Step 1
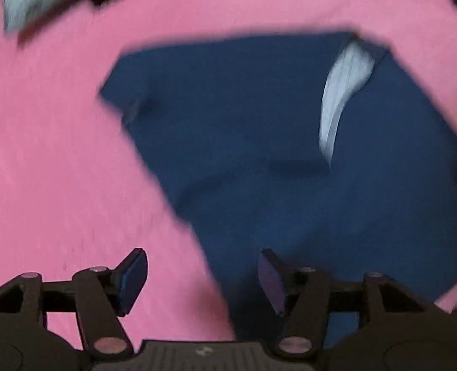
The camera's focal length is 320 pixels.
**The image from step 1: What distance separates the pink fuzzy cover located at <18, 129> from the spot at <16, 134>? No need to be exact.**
8 mm.

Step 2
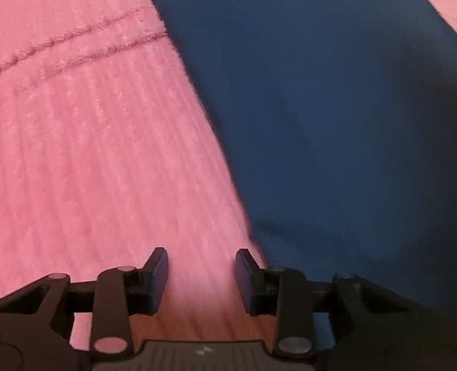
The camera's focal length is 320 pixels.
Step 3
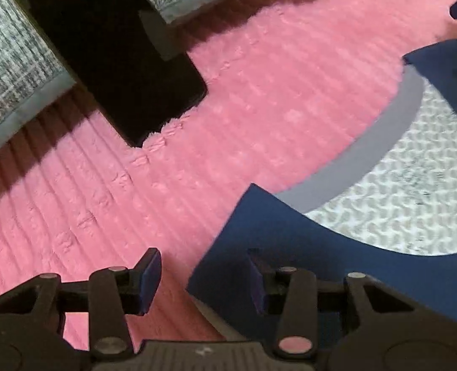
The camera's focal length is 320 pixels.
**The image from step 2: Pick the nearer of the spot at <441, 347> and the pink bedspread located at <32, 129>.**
The spot at <441, 347>.

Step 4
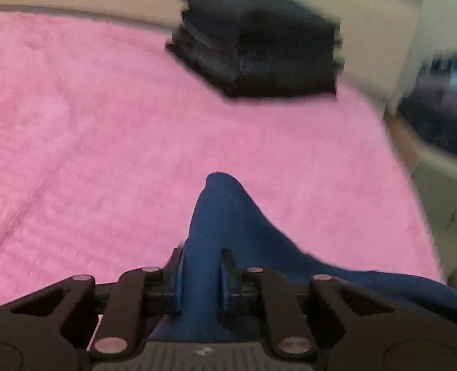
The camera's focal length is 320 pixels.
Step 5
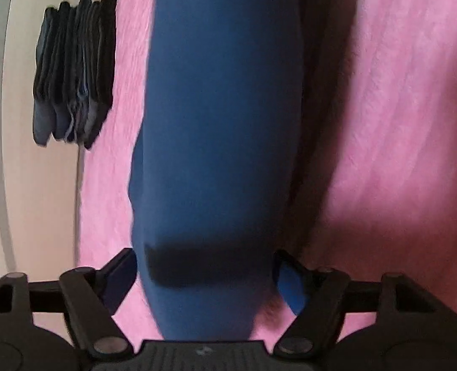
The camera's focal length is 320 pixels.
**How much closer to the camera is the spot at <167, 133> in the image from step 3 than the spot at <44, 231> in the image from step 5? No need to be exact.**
918 mm.

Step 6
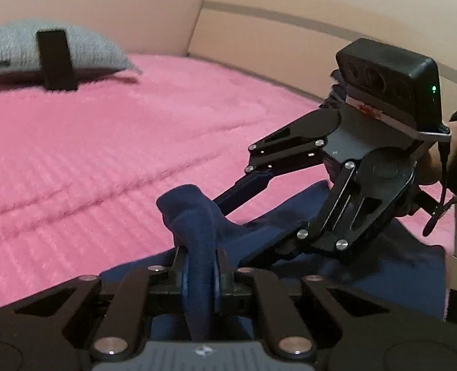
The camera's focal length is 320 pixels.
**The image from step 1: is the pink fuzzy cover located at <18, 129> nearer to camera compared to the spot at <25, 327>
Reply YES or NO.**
NO.

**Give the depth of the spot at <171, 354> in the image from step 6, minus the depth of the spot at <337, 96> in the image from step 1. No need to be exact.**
-348 mm.

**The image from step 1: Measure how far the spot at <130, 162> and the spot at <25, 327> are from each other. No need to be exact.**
339 mm.

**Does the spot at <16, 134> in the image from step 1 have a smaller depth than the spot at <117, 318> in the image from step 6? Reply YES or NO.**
NO.

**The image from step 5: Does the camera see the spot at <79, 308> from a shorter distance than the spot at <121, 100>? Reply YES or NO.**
YES.

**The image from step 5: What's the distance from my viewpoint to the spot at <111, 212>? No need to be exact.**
552 mm.

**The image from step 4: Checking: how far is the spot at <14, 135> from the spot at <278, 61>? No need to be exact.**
485 mm.

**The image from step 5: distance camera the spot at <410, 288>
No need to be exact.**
83 mm.

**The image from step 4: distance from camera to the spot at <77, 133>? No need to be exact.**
358 mm.

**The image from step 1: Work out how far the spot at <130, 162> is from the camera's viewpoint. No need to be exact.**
383 mm.

